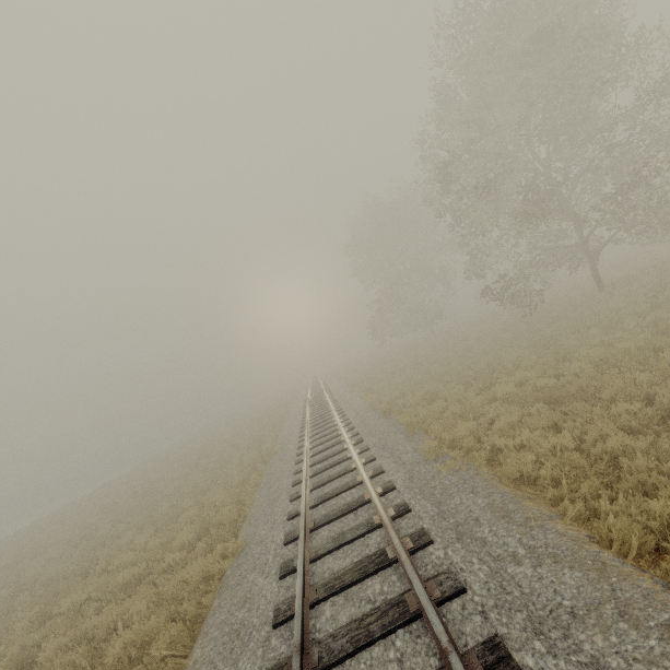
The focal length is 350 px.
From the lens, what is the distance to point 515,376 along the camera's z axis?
1224 cm

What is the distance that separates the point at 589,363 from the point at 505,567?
8493mm

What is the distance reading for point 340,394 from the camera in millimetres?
26529

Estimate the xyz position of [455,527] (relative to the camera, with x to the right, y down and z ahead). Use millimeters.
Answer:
(1830, 2925, 5317)

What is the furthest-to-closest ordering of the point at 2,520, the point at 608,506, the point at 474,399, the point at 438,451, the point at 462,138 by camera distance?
1. the point at 2,520
2. the point at 462,138
3. the point at 474,399
4. the point at 438,451
5. the point at 608,506

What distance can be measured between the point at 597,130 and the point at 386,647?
872 inches

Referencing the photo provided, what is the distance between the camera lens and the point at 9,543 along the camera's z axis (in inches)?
1037

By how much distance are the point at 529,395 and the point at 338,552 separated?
650 cm

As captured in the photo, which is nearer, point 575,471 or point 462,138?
point 575,471

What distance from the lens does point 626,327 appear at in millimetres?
11914

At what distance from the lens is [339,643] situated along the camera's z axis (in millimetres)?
4036

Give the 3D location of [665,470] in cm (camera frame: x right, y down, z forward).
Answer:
(489, 201, 513)

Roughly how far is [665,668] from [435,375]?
48.1 feet

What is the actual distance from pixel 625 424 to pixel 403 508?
14.6 feet

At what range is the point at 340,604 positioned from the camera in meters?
4.70

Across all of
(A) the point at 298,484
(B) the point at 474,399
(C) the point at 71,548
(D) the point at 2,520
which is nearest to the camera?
(A) the point at 298,484

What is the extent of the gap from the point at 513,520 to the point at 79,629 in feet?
32.2

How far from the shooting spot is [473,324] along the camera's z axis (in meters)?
33.2

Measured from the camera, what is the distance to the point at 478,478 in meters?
6.59

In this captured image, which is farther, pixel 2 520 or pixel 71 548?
pixel 2 520

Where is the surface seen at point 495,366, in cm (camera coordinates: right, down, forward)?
(703, 140, 1520)

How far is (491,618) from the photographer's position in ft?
11.7

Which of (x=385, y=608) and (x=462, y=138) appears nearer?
(x=385, y=608)
